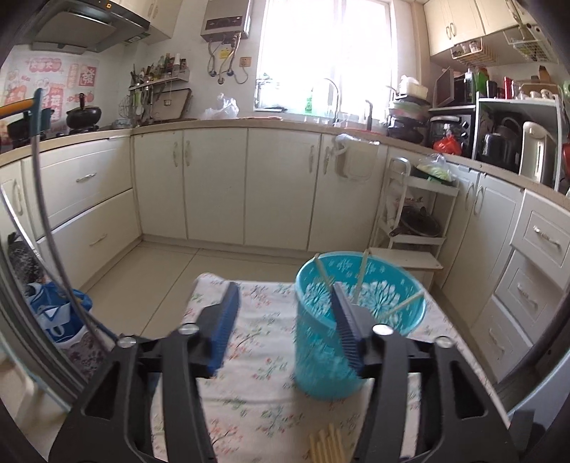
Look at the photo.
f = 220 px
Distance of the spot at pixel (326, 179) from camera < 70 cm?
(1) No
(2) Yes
1
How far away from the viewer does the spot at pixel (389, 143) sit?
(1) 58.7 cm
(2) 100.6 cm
2
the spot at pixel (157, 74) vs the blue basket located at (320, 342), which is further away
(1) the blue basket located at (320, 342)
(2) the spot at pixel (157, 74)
2
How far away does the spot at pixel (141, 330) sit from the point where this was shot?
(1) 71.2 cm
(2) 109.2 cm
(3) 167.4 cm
1
